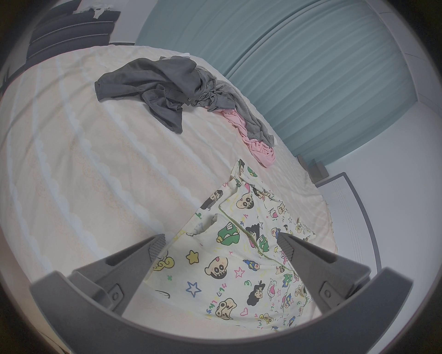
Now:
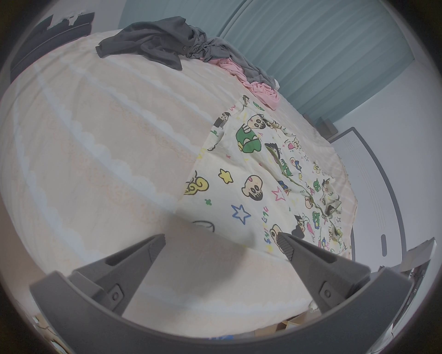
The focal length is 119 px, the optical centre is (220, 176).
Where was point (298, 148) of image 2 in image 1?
[283, 212]
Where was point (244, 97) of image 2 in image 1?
[240, 162]
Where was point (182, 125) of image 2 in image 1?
[173, 223]
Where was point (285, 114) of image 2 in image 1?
[279, 167]
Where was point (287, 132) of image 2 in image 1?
[275, 199]
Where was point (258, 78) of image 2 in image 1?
[259, 135]
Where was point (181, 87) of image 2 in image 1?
[177, 162]
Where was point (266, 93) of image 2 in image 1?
[262, 152]
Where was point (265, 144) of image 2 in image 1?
[246, 229]
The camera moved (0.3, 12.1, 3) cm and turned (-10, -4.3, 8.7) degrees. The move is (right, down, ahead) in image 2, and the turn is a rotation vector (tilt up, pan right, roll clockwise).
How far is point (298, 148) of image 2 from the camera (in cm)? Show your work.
Match in image 1: (283, 212)
Lens distortion: too large to triangulate
Depth ≈ 36.6 cm
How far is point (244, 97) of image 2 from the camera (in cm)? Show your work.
Match in image 1: (240, 162)
Lens distortion: too large to triangulate
Depth ≈ 30.1 cm
